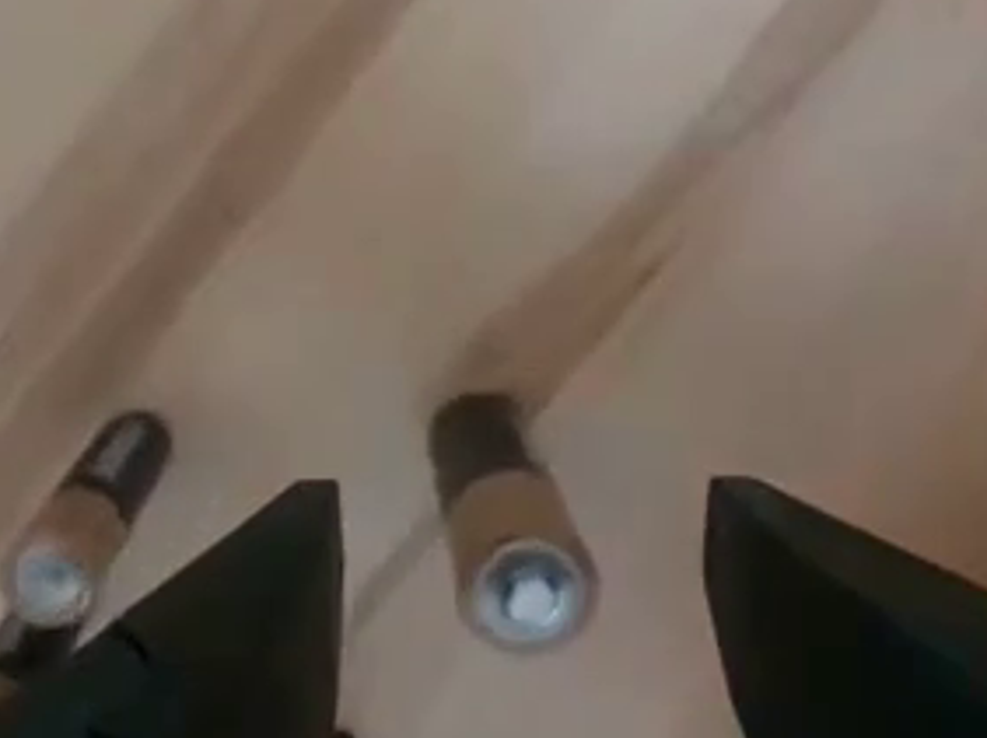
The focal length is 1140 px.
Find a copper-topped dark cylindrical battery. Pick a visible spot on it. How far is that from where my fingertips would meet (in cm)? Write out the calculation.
Where the fingertips would meet: pixel (525, 527), depth ~ 10.9 cm
Copper-topped dark cylindrical battery: pixel (523, 564), depth ~ 10.5 cm
Ahead = object depth - fingertip depth = 10.5 - 10.9 = -0.4 cm
Right of the fingertips ~ -0.1 cm
Down from the fingertips ~ 0.3 cm
Straight-line distance = sqrt(ahead**2 + right**2 + down**2) = sqrt((-0.4)**2 + (-0.1)**2 + 0.3**2) = 0.5 cm
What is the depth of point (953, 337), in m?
0.151
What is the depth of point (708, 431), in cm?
15.2
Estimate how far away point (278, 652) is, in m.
0.079
